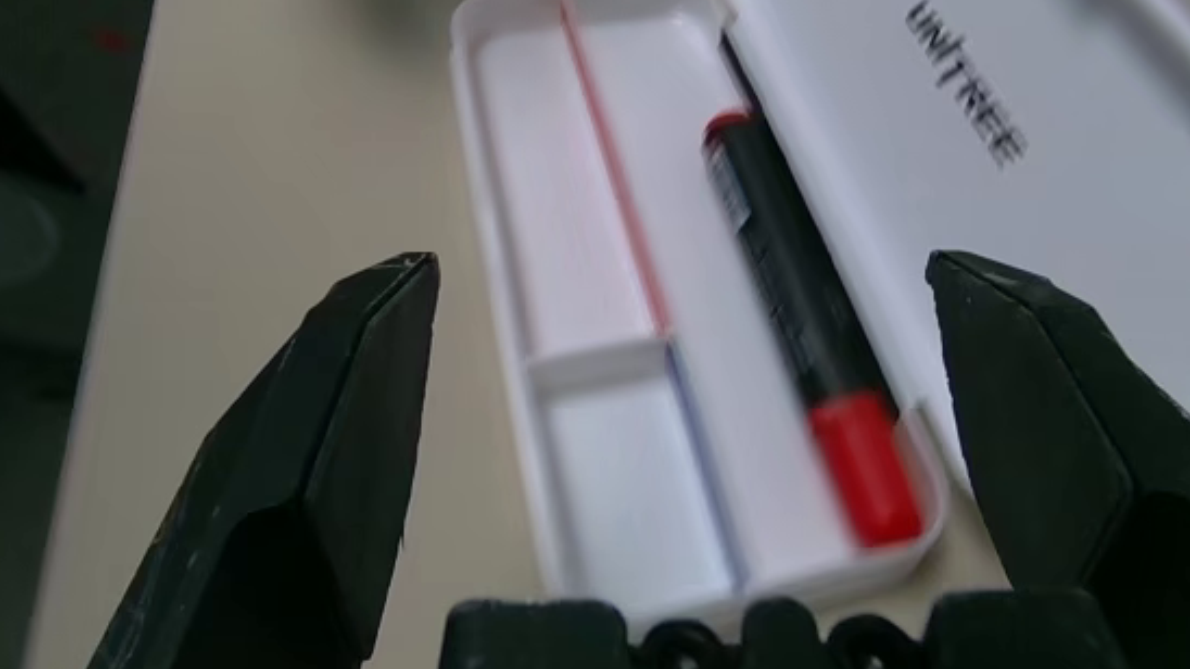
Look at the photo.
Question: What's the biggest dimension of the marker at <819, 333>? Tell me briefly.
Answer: I'd say 5 inches.

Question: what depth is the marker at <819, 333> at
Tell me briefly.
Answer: Somewhere near 8 inches.

